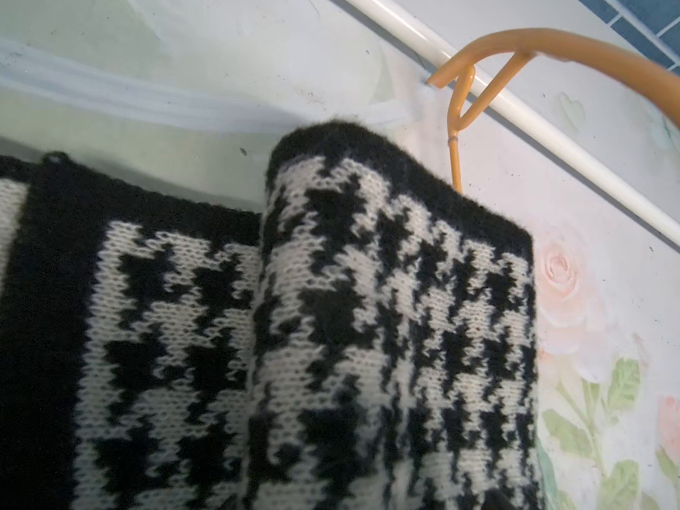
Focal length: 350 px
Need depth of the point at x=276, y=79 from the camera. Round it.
Approx. 19 cm.

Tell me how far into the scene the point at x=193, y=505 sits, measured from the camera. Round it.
Approx. 10 cm.

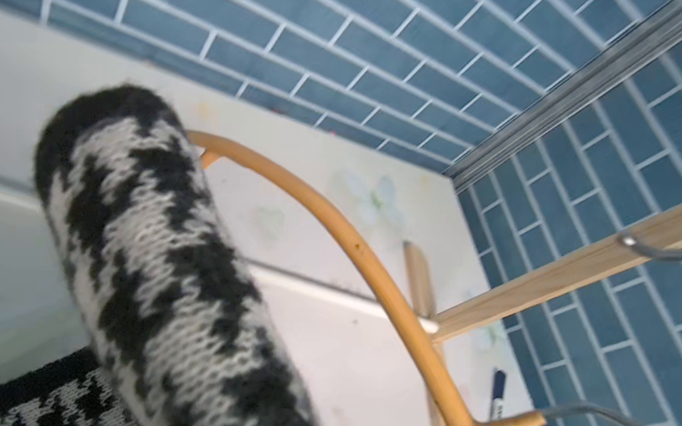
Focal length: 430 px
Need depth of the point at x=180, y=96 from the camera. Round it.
Approx. 44 cm.

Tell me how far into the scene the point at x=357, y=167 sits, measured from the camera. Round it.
Approx. 60 cm.

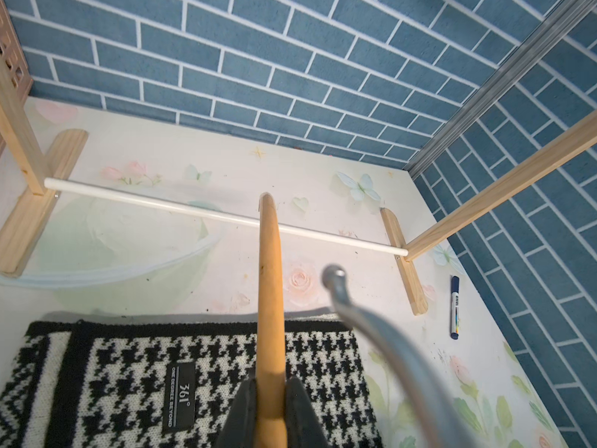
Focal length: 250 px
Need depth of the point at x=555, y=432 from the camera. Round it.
Approx. 46 cm.

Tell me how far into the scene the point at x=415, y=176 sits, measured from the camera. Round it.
Approx. 76 cm.

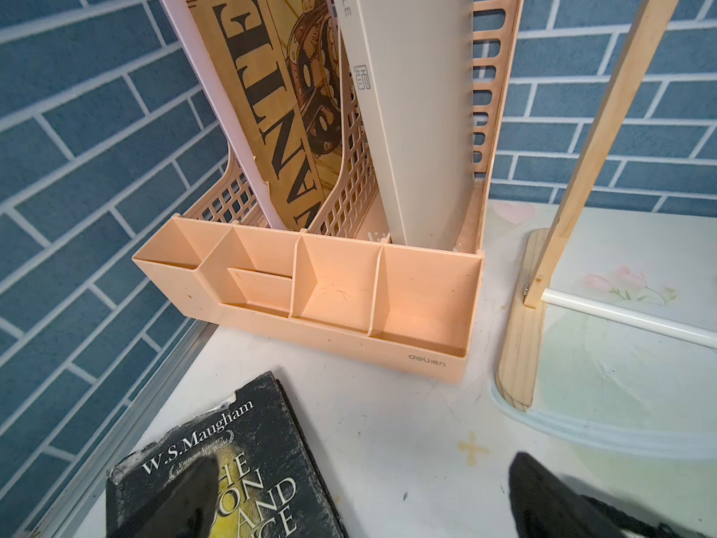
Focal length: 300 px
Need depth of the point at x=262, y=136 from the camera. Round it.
Approx. 28 cm.

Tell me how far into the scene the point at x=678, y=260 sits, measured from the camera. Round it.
Approx. 34 cm.

